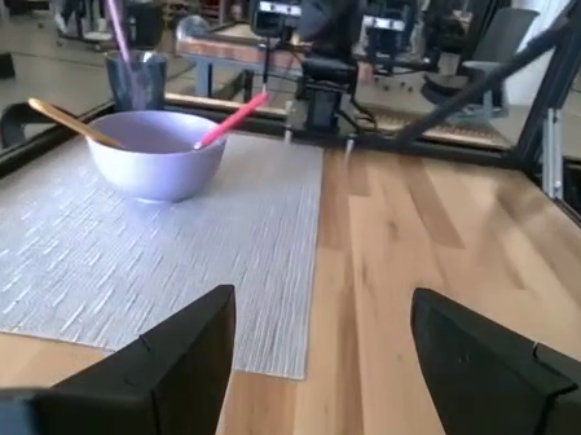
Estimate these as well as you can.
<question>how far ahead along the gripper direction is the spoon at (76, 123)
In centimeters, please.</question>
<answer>The spoon at (76, 123): 34.0 centimeters.</answer>
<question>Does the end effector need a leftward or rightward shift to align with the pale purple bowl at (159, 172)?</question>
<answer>Going by the photo, left.</answer>
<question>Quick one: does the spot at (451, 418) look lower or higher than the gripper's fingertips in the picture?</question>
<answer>In the picture, the spot at (451, 418) appears lower than the gripper's fingertips.</answer>
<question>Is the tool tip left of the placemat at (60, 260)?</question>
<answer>No</answer>
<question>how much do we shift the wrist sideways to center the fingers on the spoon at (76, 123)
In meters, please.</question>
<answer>Maybe 0.232 meters to the left.</answer>
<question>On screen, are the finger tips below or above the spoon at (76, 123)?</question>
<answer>The finger tips appear below the spoon at (76, 123) in the picture.</answer>
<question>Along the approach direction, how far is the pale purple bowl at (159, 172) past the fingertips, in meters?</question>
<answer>0.323 meters from the fingertips.</answer>
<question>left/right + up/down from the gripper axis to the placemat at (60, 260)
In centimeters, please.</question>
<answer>Move the gripper 21.8 centimeters to the left and 9.0 centimeters down.</answer>
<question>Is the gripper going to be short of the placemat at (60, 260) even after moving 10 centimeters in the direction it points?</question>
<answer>Yes</answer>
